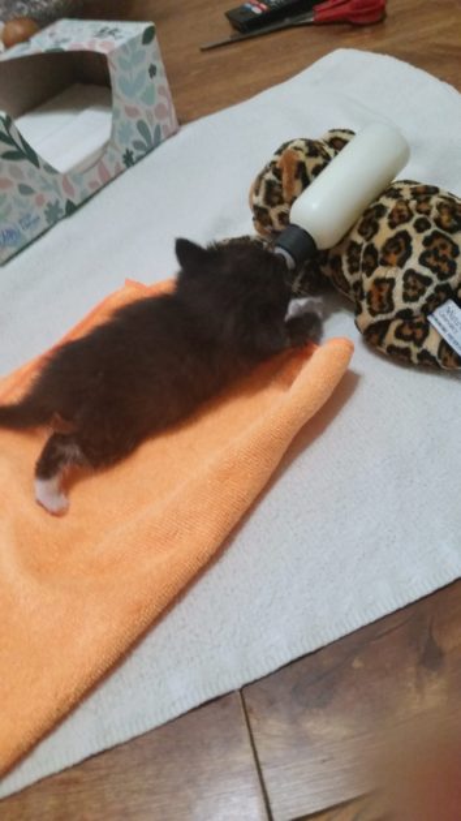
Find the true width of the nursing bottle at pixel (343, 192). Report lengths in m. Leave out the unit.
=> 0.039
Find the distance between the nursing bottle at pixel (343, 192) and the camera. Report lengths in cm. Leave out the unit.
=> 59.9
